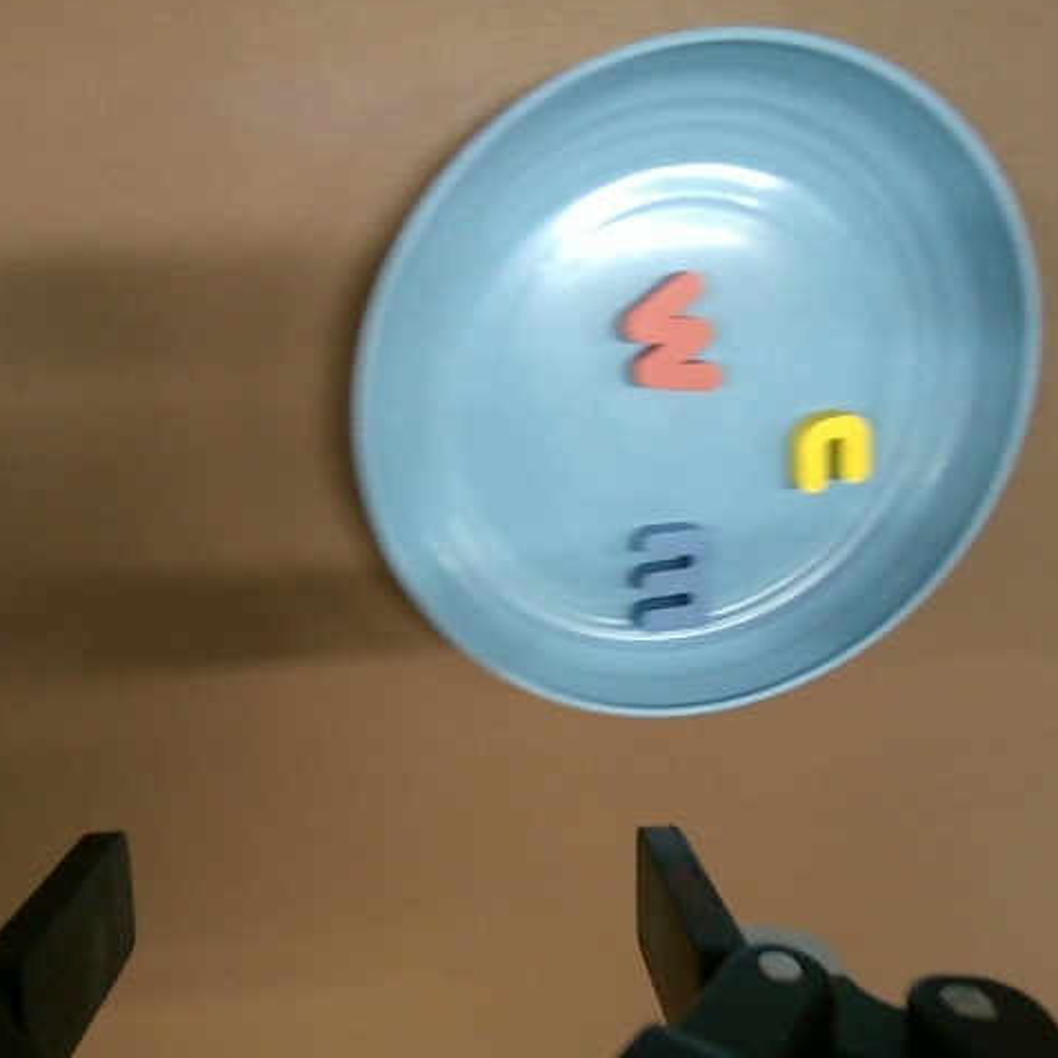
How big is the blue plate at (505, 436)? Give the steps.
Actual span ≈ 19.5 cm
Edges: (467, 651), (926, 87)
Span in the image = √((926 − 467)² + (651 − 87)²) = 727 px
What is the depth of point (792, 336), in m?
0.260
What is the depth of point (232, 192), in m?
0.236
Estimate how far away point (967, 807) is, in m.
0.338
